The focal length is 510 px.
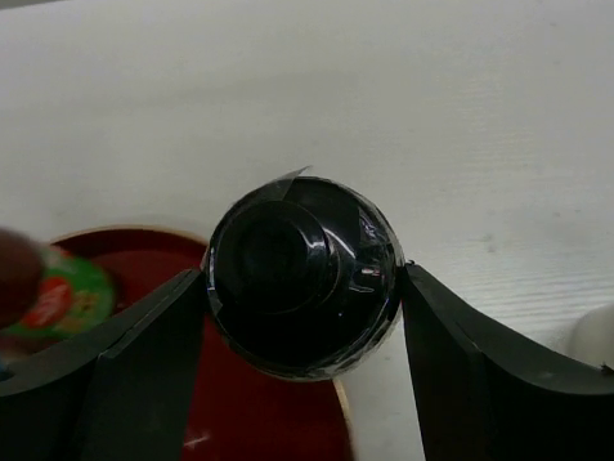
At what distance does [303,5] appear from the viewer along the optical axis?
0.388 m

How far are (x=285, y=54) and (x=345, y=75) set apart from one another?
0.167 feet

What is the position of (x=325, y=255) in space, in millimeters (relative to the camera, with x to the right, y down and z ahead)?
(4, 6, 124)

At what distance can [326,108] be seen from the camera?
358mm

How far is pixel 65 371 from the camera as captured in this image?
0.253ft

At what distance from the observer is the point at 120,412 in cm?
8.3

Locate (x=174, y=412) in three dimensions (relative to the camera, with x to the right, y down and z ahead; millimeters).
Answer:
(-29, 39, 112)

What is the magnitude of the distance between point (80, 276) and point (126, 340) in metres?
0.221

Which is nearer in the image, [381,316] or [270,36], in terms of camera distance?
[381,316]

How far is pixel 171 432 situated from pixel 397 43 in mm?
324

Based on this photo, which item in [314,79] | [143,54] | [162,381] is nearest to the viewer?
[162,381]

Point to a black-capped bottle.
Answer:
[291,260]

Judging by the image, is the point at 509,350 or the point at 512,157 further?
the point at 512,157

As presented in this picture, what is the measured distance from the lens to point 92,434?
2.87 inches

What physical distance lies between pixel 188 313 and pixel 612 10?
36.9 cm

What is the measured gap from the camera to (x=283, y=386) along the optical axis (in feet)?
0.995

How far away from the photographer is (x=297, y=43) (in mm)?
379

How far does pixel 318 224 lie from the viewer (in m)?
0.124
